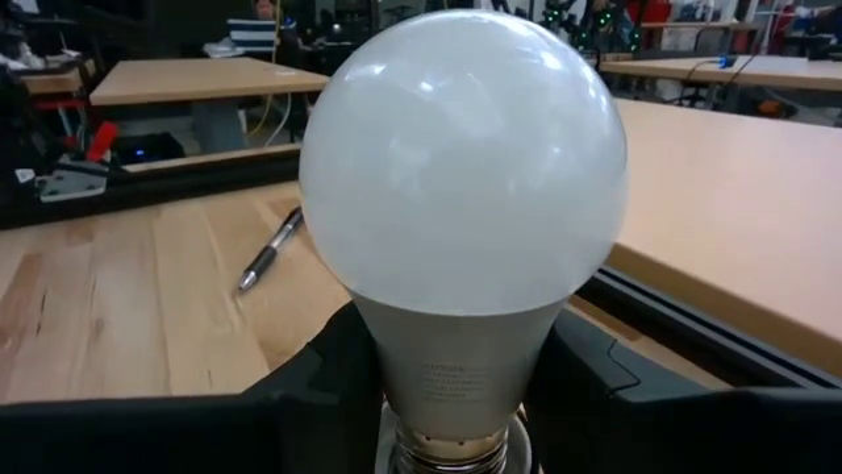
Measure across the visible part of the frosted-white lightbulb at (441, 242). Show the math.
True size ~ 4.5 cm
Edge pixels: (315, 242), (612, 242)
Apparent size = 612 - 315 = 297 px
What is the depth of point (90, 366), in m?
0.227
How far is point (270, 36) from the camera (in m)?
2.891
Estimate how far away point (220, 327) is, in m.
0.259
